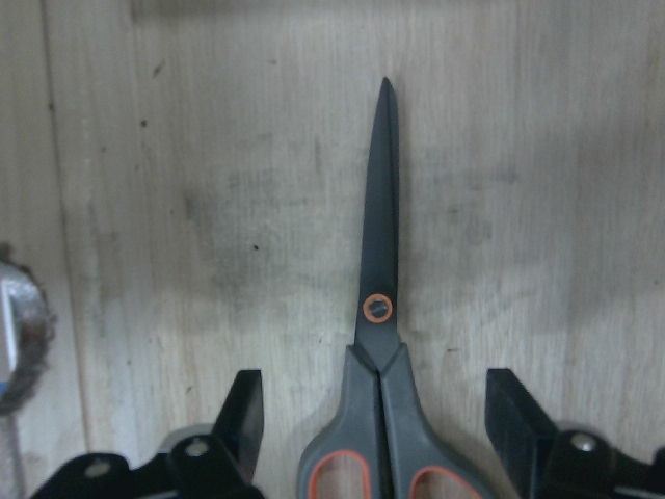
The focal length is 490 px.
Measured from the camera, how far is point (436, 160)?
172mm

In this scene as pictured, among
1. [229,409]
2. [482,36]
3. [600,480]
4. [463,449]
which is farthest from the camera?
[463,449]

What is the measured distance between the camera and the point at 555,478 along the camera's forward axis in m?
0.092

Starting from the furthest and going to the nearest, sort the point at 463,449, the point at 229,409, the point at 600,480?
the point at 463,449 → the point at 229,409 → the point at 600,480

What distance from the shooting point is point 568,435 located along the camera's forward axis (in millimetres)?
102

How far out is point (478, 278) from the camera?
177 millimetres

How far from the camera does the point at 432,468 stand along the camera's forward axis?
17.0 centimetres

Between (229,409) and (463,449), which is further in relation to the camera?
(463,449)

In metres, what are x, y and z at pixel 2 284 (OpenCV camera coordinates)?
(-0.087, 0.009, 0.124)

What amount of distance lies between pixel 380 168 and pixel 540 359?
3.66 inches

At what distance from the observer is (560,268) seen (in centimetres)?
17.6

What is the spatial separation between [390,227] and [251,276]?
0.177ft

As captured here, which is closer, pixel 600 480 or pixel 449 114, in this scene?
pixel 600 480

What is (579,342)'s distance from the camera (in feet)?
0.590

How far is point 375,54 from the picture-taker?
0.547 ft

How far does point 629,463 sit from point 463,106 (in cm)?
11.8

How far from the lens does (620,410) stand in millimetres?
183

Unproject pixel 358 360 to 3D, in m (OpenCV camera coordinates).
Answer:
(0.006, 0.039, 0.168)

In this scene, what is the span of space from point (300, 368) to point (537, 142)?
11.9 cm

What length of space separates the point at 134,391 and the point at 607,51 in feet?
0.651

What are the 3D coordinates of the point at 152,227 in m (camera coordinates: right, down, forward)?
(-0.068, -0.008, 0.174)

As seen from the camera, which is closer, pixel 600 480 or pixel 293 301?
pixel 600 480

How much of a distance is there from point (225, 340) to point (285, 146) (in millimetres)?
75
